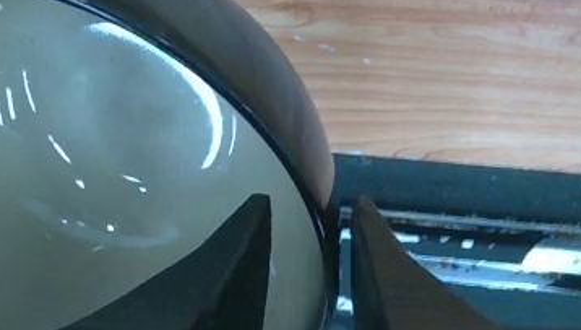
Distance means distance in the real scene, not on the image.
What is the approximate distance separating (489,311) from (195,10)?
224 millimetres

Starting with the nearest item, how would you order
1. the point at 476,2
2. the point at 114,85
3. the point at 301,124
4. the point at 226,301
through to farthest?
the point at 226,301, the point at 301,124, the point at 114,85, the point at 476,2

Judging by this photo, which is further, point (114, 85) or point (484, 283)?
point (484, 283)

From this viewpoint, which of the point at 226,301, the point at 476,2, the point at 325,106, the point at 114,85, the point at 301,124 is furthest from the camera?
the point at 325,106

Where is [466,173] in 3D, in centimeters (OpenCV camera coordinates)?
(7.2, 0.3, 28.0)

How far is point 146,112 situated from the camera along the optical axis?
0.575 ft

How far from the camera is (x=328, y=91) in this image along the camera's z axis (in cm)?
27.6

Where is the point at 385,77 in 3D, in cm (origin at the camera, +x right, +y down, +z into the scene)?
(3.7, -3.4, 26.9)

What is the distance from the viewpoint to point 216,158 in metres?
0.175

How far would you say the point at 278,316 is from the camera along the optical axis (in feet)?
0.527

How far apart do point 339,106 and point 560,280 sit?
0.118 m

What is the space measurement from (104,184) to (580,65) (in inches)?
6.92

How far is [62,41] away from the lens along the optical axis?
0.166 m

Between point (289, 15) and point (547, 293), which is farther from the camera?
point (547, 293)

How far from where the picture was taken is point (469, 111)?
268 mm

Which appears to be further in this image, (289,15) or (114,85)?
(289,15)

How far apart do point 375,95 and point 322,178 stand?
0.473ft

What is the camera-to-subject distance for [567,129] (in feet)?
0.861

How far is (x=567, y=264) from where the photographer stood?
0.285m

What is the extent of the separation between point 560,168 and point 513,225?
0.105 feet

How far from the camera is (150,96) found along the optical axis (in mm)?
174

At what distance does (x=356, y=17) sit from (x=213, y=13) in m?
0.143

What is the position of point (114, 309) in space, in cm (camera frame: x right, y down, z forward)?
(-2.2, 1.8, 9.0)
